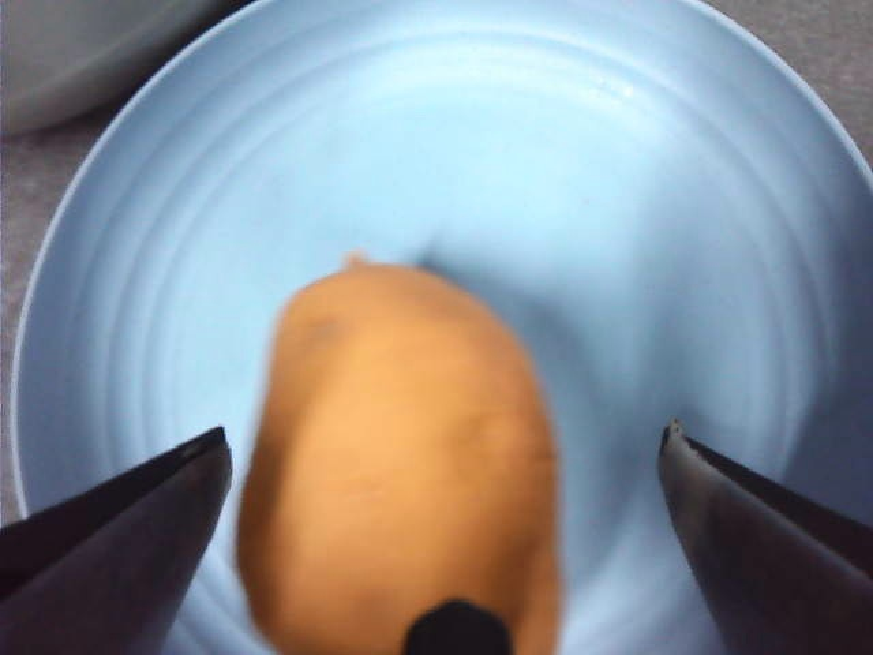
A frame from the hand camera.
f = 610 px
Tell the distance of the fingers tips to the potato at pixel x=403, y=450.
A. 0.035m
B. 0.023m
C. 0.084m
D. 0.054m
A.
